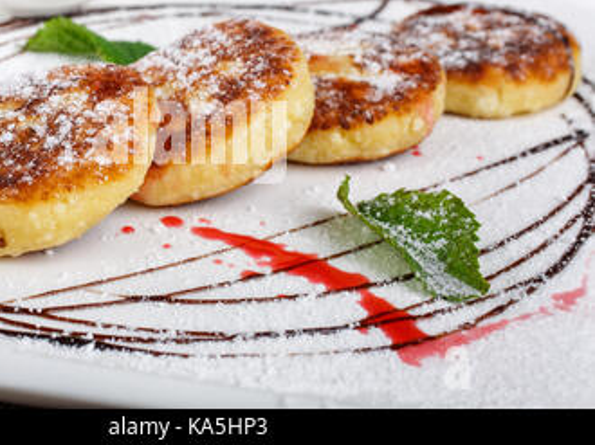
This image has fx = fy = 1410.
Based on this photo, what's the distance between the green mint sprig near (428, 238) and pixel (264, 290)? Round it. ~4 cm.
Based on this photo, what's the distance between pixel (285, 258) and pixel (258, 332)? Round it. ~3 cm.
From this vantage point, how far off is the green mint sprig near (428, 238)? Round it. ~33 cm.
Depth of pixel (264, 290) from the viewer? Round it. ~32 cm.
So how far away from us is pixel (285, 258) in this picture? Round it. ~33 cm.
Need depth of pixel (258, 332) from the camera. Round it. ~30 cm.
